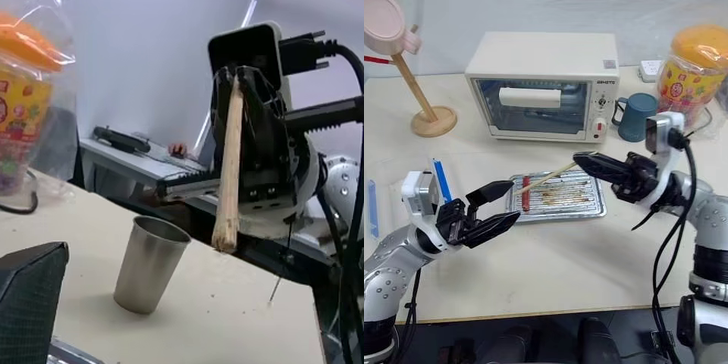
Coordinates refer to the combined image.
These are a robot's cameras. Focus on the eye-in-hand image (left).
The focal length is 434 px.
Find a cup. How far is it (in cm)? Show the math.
Location: (151, 262)
Endpoints: (134, 312), (165, 220)
Size in pixels = sqrt((165 - 134)**2 + (312 - 220)**2) = 97 px
Real size ~ 10.3 cm
Depth = focal length * real size / size in pixels = 434 * 10.3 / 97 = 46.1 cm
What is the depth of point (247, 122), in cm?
22.9
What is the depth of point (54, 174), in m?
0.678
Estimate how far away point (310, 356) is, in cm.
50.4
